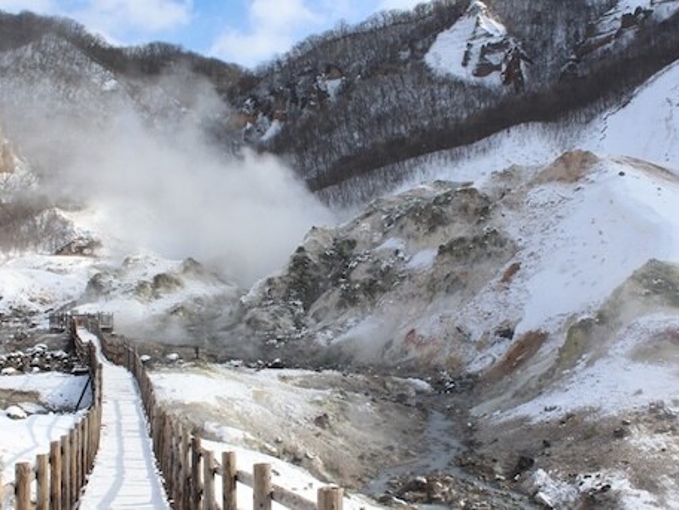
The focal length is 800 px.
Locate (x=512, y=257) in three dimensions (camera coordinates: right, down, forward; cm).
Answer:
(966, 13, 4450)

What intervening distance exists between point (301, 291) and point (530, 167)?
19.7 m

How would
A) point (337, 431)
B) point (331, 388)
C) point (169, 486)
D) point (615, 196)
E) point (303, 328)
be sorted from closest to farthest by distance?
point (169, 486), point (337, 431), point (331, 388), point (615, 196), point (303, 328)

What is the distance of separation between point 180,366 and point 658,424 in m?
18.9

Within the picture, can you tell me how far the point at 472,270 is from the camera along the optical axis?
45.8 m

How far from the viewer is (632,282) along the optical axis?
106ft

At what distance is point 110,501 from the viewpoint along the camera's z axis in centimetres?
1344

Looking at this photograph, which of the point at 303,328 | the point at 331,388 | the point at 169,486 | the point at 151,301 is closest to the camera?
the point at 169,486

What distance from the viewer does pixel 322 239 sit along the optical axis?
6723cm

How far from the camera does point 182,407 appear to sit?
25.3 meters

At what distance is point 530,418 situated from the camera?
27.8 metres

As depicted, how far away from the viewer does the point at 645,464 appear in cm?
2163

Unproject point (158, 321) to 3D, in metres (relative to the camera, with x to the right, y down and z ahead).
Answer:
(-15.41, 5.65, 67.47)

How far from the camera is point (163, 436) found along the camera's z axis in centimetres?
1589

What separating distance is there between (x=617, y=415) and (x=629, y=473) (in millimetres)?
3729

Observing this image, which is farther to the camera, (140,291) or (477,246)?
(140,291)

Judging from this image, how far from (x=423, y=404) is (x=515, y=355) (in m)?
4.90

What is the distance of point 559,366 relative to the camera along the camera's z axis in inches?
1209

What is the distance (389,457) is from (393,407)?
18.5ft

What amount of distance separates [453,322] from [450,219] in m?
12.8

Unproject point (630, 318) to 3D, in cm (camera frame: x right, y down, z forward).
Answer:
(1105, 240, 3042)
